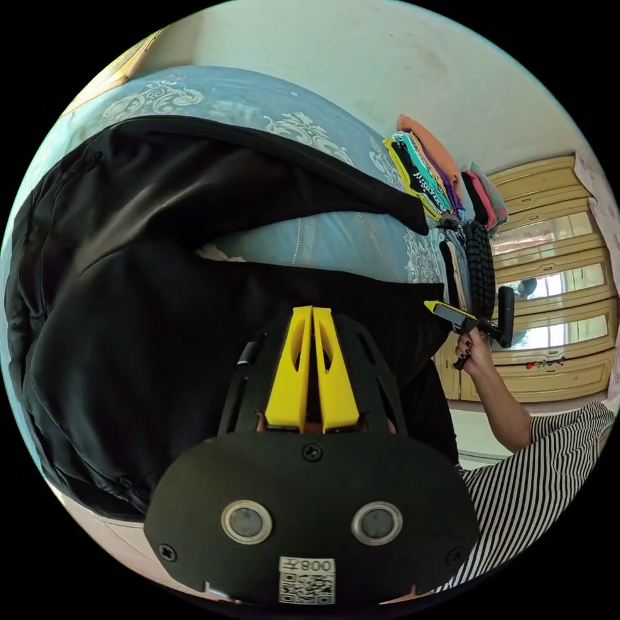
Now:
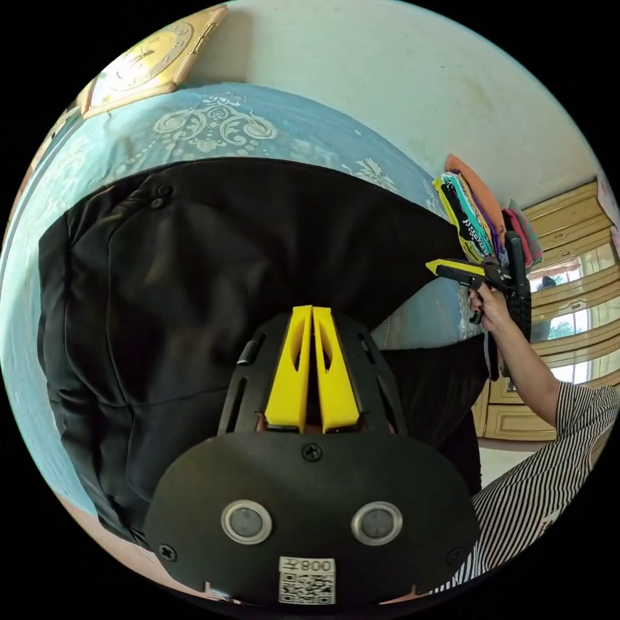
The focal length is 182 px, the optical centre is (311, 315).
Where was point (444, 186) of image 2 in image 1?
[394, 143]
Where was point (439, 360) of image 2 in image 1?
[376, 292]
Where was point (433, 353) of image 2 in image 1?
[366, 283]
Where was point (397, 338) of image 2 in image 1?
[310, 259]
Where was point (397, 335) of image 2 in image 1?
[310, 256]
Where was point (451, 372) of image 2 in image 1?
[397, 311]
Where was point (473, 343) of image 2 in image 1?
[428, 289]
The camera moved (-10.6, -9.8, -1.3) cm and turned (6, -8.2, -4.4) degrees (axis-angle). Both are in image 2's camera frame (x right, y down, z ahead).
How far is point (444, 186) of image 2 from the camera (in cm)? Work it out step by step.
Match in image 1: (394, 143)
Lens distortion: too large to triangulate
Estimated depth ≈ 61.8 cm
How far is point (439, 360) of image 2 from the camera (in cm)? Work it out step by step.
Match in image 1: (376, 292)
Lens distortion: too large to triangulate
Estimated depth ≈ 34.1 cm
